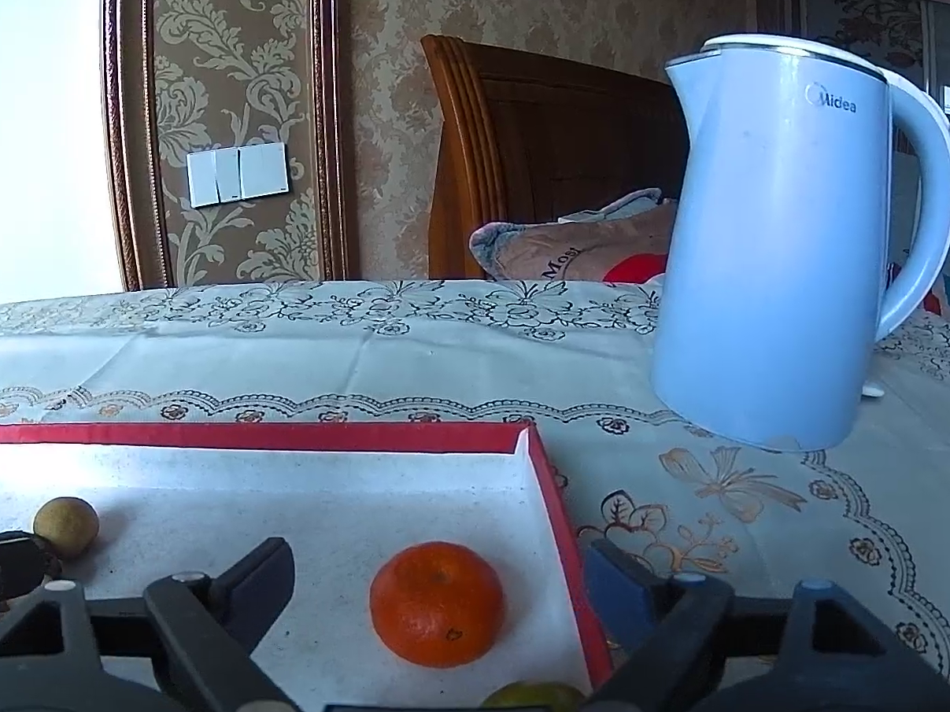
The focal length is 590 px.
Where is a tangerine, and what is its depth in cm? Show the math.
Location: (436, 600)
Edges: (369, 604), (504, 604)
Apparent span = 504 - 369 = 135 px
Actual span ~ 4.3 cm
Depth = focal length * actual span / apparent span = 590 * 4.3 / 135 = 18.8 cm
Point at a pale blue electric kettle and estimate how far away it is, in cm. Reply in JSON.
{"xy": [777, 305], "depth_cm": 28.0}
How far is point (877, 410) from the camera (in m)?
0.33
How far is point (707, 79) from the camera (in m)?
0.27
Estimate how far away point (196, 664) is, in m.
0.07
